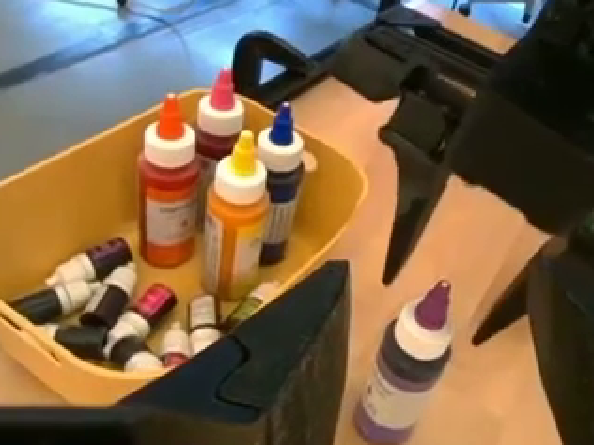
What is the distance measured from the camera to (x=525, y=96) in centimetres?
17.3

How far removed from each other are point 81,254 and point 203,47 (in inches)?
78.92

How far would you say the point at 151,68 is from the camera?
2126 millimetres

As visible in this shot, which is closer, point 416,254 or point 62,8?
point 416,254

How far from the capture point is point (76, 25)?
7.379 ft

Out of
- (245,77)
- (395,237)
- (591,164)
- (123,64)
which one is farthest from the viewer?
(123,64)

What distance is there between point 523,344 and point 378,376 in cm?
14.8

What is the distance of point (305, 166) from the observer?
0.414m

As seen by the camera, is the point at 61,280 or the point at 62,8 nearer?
the point at 61,280

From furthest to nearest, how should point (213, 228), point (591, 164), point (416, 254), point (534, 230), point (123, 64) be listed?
1. point (123, 64)
2. point (534, 230)
3. point (416, 254)
4. point (213, 228)
5. point (591, 164)

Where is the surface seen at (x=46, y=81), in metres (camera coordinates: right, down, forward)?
(-0.764, -0.440, 1.986)

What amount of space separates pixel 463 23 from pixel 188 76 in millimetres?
1521

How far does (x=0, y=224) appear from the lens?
1.131ft

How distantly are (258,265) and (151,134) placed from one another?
10.6 cm

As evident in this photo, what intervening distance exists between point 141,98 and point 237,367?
202.7 cm

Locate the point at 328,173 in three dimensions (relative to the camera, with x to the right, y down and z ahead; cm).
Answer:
(2.2, -3.3, 40.7)

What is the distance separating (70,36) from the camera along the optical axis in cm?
219.5

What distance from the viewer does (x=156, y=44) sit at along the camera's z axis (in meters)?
2.243

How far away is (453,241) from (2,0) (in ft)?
7.551

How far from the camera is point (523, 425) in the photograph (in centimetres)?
36.2

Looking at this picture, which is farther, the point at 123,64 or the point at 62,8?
the point at 62,8

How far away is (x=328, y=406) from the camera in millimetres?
86

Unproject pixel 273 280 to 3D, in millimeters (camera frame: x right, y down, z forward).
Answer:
(-14, 38, 408)
